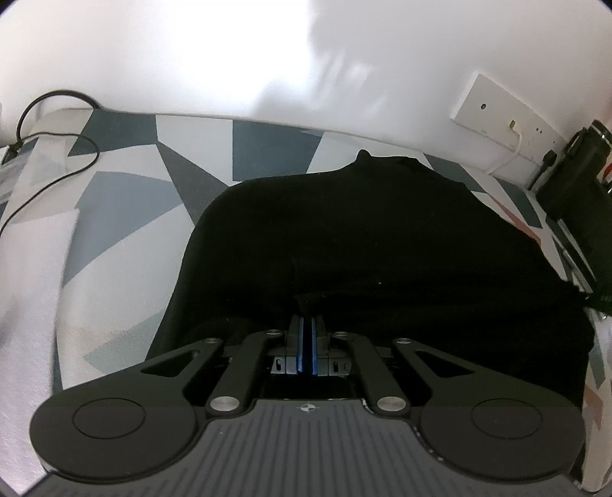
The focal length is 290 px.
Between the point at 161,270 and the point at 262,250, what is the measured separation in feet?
0.23

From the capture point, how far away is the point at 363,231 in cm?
21.3

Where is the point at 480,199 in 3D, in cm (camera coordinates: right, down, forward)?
(25.1, -7.6, 35.2)

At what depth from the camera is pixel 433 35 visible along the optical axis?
0.24 metres

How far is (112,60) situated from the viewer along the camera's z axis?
206 mm

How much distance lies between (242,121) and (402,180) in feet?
0.63

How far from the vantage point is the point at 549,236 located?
37.6cm

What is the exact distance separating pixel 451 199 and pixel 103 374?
1.105 ft

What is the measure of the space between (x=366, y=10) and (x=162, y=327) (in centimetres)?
34.5

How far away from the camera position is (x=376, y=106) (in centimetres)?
32.4

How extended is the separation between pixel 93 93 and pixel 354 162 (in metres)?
0.33

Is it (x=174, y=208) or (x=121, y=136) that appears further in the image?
(x=121, y=136)

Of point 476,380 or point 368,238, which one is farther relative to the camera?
point 368,238

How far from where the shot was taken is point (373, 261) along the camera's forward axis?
0.20 metres

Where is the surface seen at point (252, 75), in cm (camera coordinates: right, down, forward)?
(-6.1, -19.7, 27.0)

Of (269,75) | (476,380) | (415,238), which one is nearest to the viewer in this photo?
(476,380)

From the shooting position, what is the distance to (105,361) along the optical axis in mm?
124

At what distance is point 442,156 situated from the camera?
0.40 m

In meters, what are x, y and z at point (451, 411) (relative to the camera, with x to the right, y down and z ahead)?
(0.033, 0.037, 0.051)

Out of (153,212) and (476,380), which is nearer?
(476,380)

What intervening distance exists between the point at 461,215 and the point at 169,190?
0.914 ft

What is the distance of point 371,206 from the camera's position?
237 millimetres

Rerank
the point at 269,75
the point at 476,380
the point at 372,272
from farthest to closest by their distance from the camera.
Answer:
the point at 269,75 → the point at 372,272 → the point at 476,380
